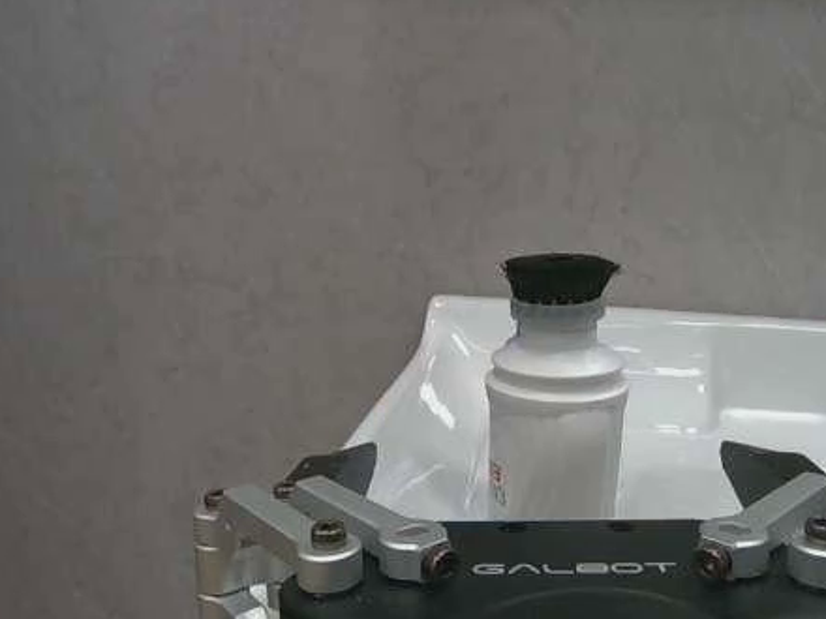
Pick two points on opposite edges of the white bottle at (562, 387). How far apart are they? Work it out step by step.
Actual size ≈ 3.8 cm
Opposite edges: (487, 387), (627, 387)
Apparent size = 627 − 487 = 140 px
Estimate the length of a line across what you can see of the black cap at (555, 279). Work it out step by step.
Actual size ≈ 2.8 cm
Opposite edges: (507, 279), (609, 279)
Apparent size = 609 − 507 = 102 px
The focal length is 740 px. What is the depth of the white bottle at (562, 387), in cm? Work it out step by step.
Depth = focal length × actual size ÷ apparent size = 740 × 3.8 ÷ 140 = 20.1 cm
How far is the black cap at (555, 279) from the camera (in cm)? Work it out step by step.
Depth = focal length × actual size ÷ apparent size = 740 × 2.8 ÷ 102 = 20.3 cm
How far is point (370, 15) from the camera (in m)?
0.558
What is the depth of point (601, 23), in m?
0.549
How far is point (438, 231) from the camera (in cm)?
58.2
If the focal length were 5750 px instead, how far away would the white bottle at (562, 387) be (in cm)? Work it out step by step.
Depth = focal length × actual size ÷ apparent size = 5750 × 3.8 ÷ 140 = 156.1 cm
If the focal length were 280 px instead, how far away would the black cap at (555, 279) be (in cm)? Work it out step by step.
Depth = focal length × actual size ÷ apparent size = 280 × 2.8 ÷ 102 = 7.7 cm
